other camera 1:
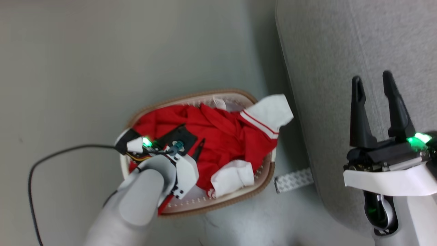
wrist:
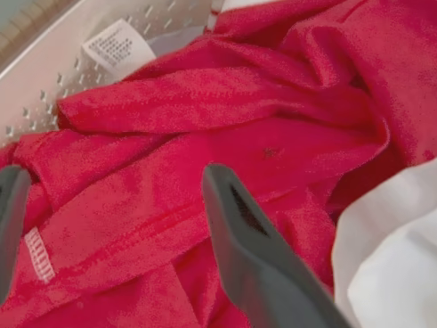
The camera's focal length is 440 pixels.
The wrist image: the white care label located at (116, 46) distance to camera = 235 millimeters.
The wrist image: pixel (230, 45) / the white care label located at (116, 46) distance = 65 millimeters.
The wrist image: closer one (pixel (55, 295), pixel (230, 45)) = Pixel (55, 295).
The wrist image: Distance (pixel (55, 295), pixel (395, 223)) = 141 millimeters.
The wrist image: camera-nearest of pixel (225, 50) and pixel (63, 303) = Pixel (63, 303).
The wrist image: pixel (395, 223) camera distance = 197 millimeters.
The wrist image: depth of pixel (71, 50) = 219 millimeters.
